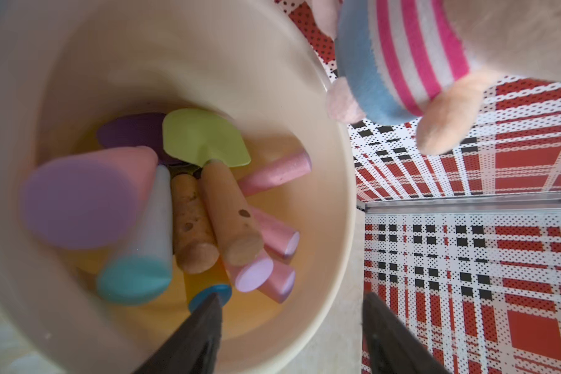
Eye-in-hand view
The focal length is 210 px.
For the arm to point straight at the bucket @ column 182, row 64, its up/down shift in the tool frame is 9.2 cm up.
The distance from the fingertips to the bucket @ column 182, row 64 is 15.3 cm.
